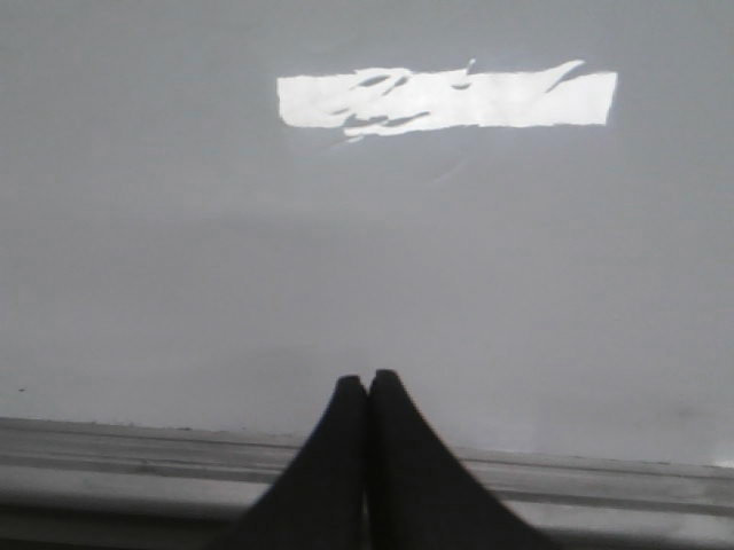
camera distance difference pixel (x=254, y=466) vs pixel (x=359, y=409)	5cm
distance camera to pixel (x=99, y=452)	15cm
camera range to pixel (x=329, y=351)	16cm
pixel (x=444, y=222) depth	17cm
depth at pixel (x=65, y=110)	17cm
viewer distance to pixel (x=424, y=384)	16cm
